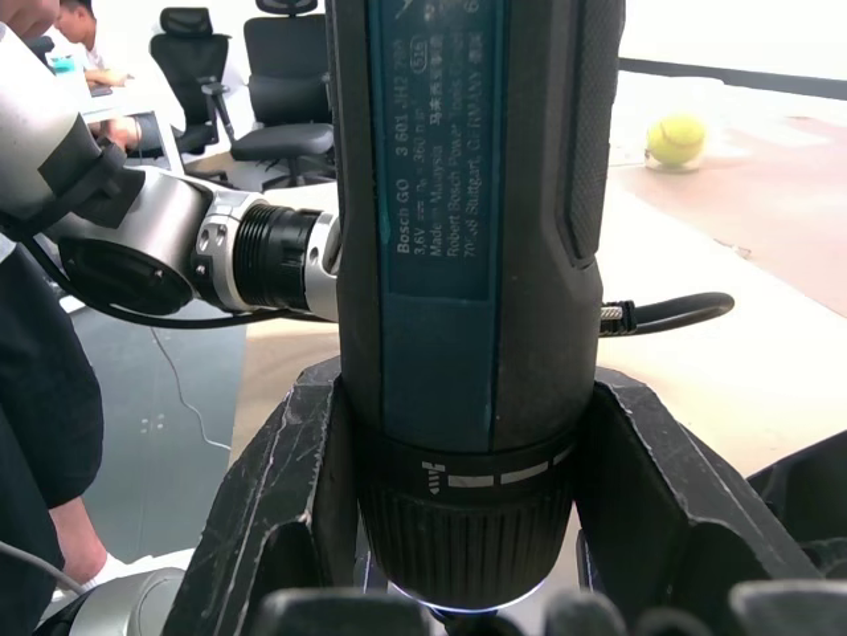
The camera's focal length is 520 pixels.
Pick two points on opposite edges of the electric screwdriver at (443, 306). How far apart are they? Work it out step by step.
Actual span ~ 3.5 cm
Edges: (339, 306), (600, 306)
Span in the image = 600 - 339 = 261 px
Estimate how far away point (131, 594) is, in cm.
31.7
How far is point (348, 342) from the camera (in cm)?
7.4
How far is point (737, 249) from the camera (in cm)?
42.0
